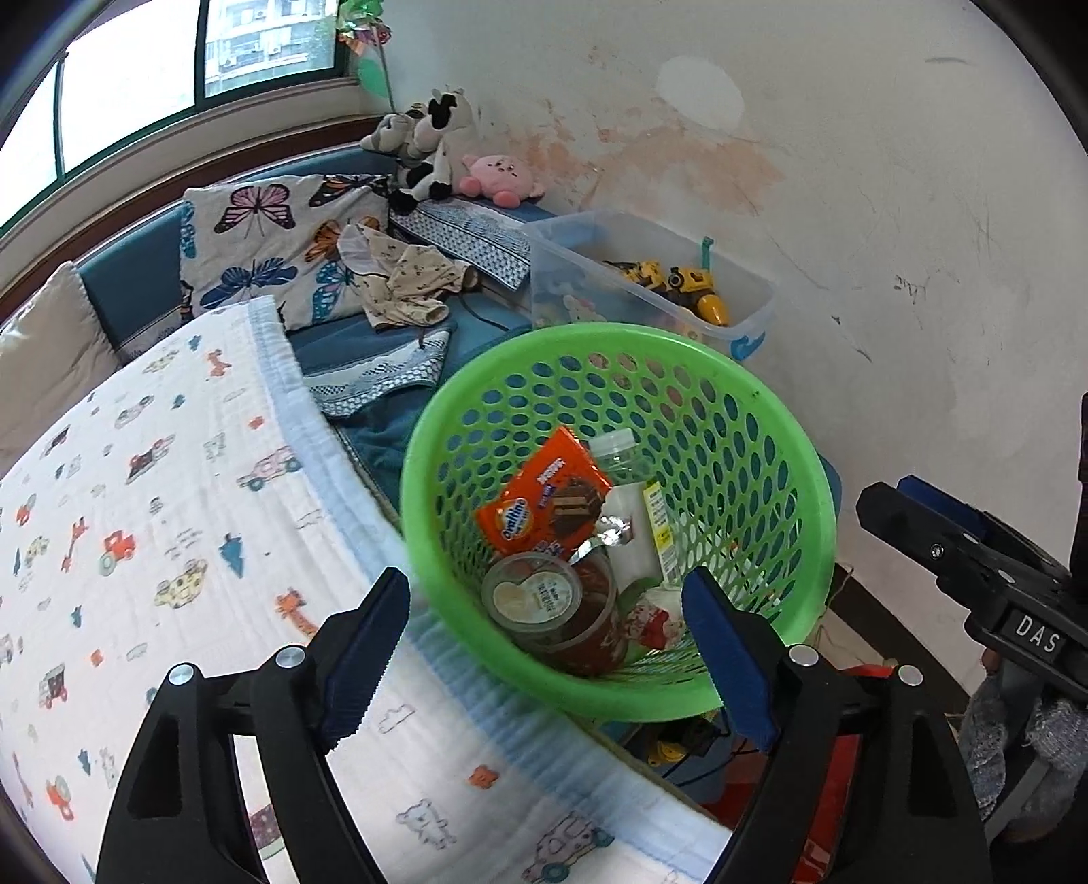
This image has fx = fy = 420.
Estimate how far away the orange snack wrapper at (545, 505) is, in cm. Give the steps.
Real span ≈ 7.4 cm
Edge pixels: (515, 476), (582, 542)
Span in the image = √((582 - 515)² + (542 - 476)²) = 94 px
Depth = focal length × real span / span in the image = 420 × 7.4 / 94 = 33.1 cm
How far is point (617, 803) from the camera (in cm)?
14.9
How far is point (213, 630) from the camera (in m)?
0.170
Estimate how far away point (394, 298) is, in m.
0.874
